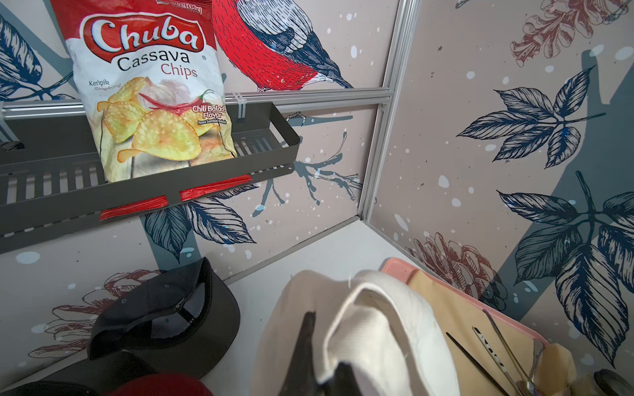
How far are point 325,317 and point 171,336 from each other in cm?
53.8

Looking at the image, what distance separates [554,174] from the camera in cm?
44.5

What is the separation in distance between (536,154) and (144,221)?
2.661 ft

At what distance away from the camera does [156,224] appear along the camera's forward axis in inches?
18.34

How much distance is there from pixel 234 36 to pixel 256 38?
42mm

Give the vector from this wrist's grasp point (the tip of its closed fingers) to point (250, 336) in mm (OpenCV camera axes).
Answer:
(-140, 237, 382)

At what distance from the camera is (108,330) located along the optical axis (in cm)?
38.1

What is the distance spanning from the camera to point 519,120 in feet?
1.52

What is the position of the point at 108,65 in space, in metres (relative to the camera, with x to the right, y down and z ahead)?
(-0.253, -0.146, 0.271)

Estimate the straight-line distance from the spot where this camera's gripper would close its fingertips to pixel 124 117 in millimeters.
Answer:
307

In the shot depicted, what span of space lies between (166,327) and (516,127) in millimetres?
847

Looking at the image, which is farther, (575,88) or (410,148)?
(410,148)

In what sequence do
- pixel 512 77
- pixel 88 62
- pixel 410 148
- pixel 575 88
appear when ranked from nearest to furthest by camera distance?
1. pixel 88 62
2. pixel 575 88
3. pixel 512 77
4. pixel 410 148

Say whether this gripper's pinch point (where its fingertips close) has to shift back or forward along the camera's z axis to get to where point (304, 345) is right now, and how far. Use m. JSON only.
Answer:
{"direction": "back", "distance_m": 0.022}

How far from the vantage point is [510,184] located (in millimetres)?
505

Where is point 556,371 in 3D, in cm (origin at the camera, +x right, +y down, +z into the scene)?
(47.9, 33.1, 44.2)

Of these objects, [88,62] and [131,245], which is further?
[131,245]

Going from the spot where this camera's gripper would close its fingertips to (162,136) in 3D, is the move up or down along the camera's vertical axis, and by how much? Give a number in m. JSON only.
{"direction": "up", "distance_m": 0.117}

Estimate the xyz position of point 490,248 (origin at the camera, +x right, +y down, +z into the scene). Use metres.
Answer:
(0.450, 0.134, 0.573)

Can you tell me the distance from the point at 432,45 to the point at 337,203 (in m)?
0.51

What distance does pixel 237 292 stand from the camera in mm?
560

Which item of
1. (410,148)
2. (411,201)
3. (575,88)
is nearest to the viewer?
(575,88)

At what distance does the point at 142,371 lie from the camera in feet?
1.26

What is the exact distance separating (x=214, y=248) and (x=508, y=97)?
2.451ft

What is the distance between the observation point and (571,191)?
43.4 cm

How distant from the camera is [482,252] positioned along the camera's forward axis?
0.59 m

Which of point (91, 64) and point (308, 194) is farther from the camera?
point (308, 194)
